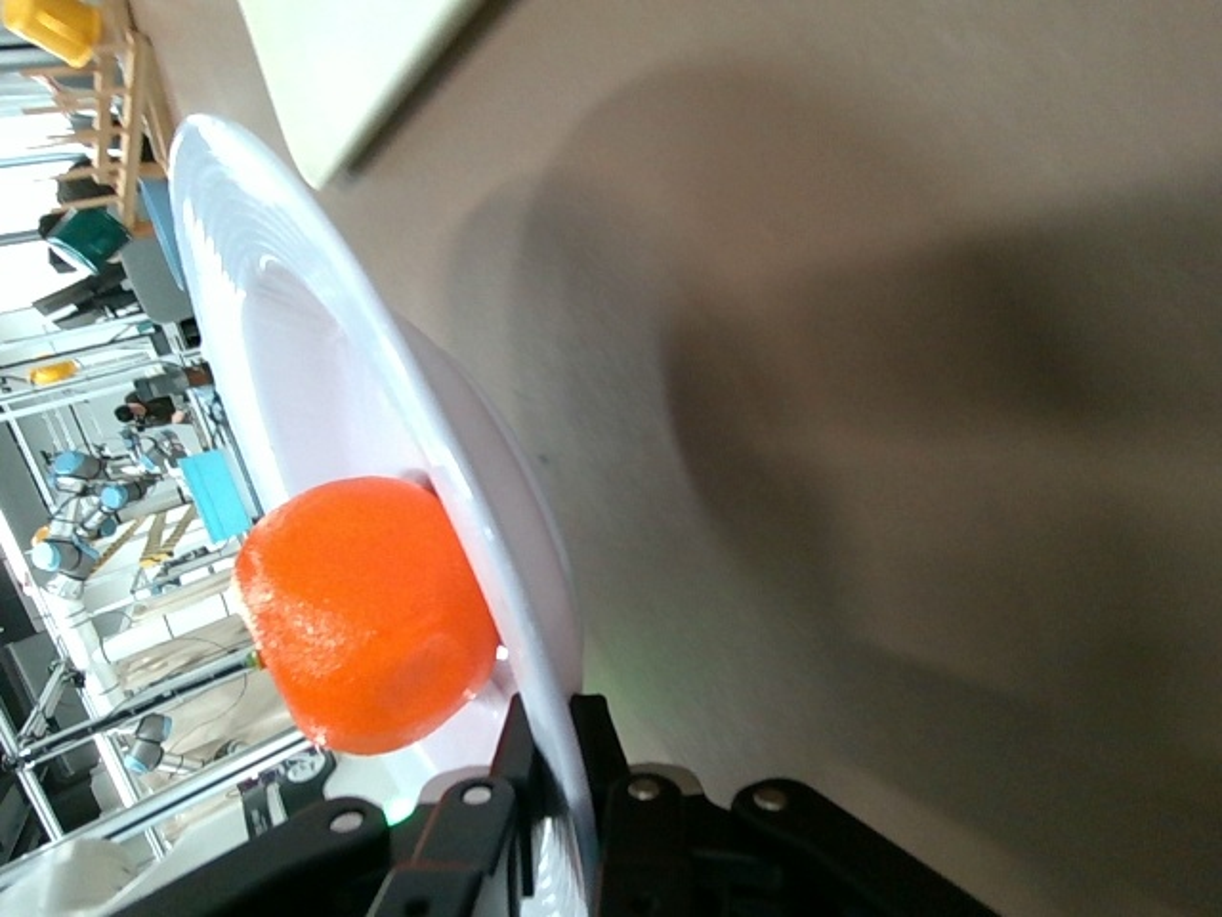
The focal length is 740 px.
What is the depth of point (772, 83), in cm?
12.7
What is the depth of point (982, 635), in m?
0.129
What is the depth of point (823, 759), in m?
0.181
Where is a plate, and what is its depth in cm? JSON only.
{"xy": [337, 390], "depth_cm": 22.9}
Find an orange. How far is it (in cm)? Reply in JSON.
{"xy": [371, 621], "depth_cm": 16.5}
